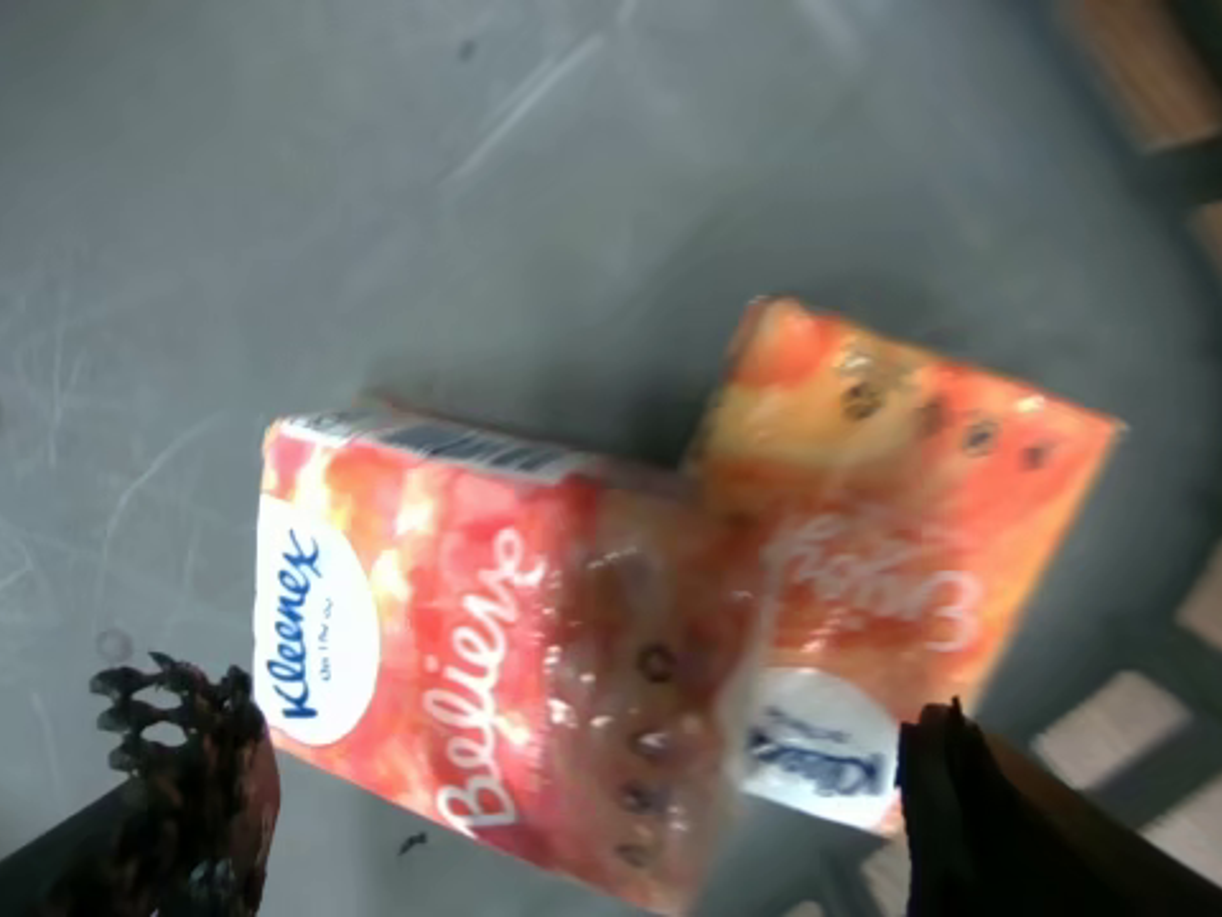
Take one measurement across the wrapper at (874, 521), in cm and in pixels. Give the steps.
Actual span ≈ 7.1 cm
Edge pixels: (771, 798), (937, 357)
Apparent span = √((937 - 771)² + (798 - 357)²) = 471 px
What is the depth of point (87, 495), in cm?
14.2
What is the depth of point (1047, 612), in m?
0.137
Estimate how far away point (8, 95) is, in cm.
12.5
